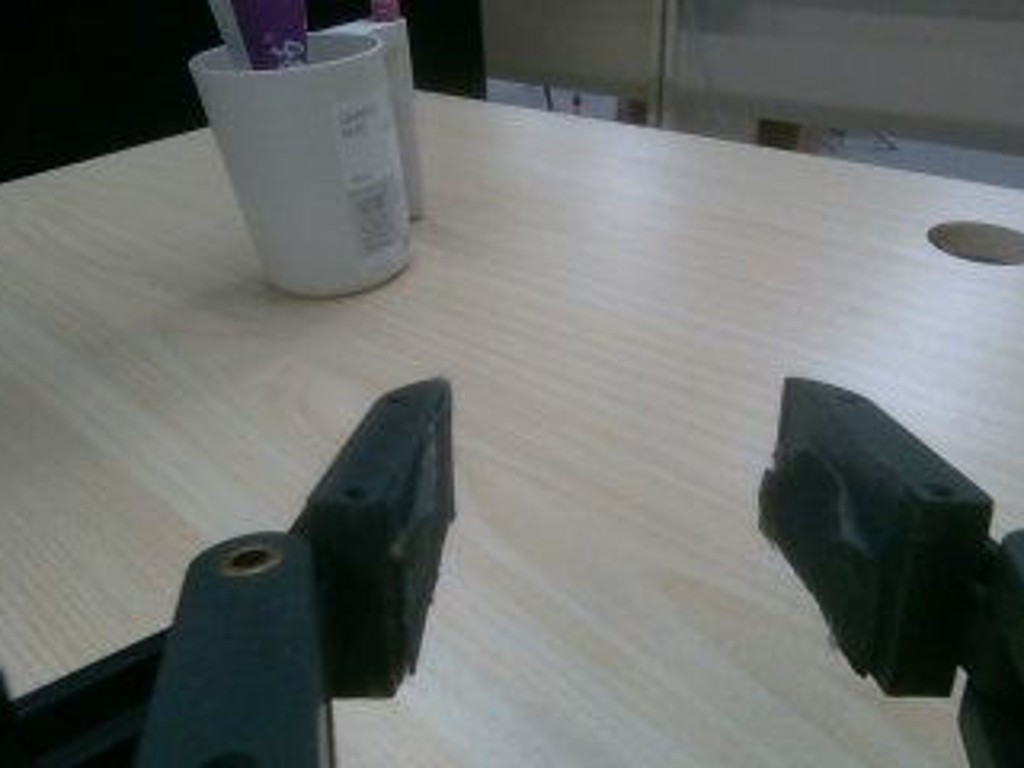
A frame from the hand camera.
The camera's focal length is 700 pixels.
**Measure the width of the white cup at 302,120 from the image. Reply in plain English.**
The white cup at 302,120: about 2.7in.

**Next, the distance between the white cup at 302,120 and the purple tube at 273,40. Reply in plain English.**
Estimated: 1.7in.

**Quick one: depth of the white cup at 302,120? Reply in plain English.**
That's 10.3in.

